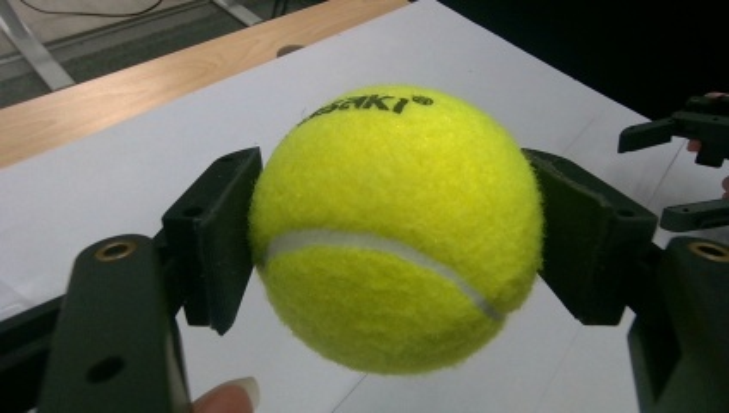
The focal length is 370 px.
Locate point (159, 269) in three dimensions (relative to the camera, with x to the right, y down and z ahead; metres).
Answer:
(-0.039, 0.012, 0.070)

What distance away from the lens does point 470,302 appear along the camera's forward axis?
0.074 metres

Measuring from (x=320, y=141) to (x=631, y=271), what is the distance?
7.1cm

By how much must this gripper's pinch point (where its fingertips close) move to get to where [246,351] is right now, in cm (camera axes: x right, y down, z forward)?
(-7.8, 9.5, 12.4)

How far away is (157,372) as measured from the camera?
49 millimetres

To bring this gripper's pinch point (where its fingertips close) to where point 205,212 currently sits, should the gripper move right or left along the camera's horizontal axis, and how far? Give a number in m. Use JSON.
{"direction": "left", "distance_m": 0.038}

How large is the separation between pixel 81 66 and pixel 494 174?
1724mm

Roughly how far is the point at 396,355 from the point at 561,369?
23.7 centimetres

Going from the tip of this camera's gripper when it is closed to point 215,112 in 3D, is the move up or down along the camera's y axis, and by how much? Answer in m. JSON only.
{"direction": "up", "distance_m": 0.084}

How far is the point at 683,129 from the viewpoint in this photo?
0.313 meters

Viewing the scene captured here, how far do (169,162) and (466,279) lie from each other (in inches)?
11.93

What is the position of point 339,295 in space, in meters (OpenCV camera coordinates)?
(-0.005, 0.018, 0.075)

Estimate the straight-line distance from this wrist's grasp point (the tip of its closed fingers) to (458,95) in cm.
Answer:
36.2

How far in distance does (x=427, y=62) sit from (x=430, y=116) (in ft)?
1.368

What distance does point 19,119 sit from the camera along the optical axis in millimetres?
342

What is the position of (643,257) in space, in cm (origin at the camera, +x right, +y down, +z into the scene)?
(5.8, 1.0, 7.7)

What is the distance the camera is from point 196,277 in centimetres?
7.9

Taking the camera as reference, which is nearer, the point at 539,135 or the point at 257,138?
the point at 257,138

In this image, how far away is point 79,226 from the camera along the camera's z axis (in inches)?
10.39

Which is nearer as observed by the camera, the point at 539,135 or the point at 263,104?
the point at 263,104

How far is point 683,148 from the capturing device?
429mm

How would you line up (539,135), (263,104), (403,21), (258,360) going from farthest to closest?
1. (403,21)
2. (539,135)
3. (263,104)
4. (258,360)

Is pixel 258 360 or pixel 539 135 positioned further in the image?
pixel 539 135

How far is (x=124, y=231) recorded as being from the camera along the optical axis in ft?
0.874

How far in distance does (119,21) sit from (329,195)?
1.943 meters

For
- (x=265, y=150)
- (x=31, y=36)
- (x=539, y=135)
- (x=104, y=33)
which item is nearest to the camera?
(x=265, y=150)

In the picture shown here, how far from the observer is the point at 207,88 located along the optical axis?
37.0cm
